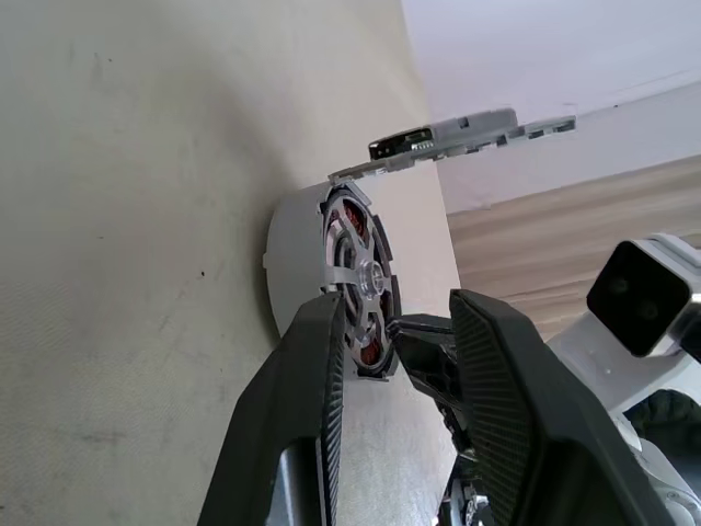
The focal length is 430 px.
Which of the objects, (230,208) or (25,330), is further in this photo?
(230,208)

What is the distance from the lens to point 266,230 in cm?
18.3

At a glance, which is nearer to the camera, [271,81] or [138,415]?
[138,415]

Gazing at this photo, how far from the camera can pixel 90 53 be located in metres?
0.116

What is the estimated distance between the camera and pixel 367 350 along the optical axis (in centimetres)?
19.4

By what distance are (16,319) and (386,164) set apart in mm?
110

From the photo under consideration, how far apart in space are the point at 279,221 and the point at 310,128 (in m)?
0.100

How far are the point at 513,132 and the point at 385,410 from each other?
0.193 meters

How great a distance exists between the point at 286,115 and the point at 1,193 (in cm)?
15.0

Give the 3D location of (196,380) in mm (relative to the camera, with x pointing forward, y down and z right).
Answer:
(133, 35, -48)

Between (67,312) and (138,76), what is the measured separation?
0.251ft

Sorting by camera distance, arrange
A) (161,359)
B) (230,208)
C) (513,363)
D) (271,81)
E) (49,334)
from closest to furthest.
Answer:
(513,363)
(49,334)
(161,359)
(230,208)
(271,81)

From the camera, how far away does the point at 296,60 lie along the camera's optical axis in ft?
0.803

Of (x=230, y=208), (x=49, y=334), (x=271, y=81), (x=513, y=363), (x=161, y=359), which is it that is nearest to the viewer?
(x=513, y=363)

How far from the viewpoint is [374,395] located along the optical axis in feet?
0.860

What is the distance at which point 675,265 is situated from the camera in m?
0.175

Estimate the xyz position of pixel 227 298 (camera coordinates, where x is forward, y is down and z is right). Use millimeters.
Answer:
(153, 11, -44)

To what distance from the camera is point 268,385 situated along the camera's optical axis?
0.074 m

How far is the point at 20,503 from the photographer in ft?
0.276

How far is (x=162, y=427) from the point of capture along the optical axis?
0.388 feet

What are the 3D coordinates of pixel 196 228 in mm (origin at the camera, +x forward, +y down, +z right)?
(144, -13, -51)

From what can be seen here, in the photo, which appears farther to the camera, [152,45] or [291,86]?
[291,86]

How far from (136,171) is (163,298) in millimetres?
38
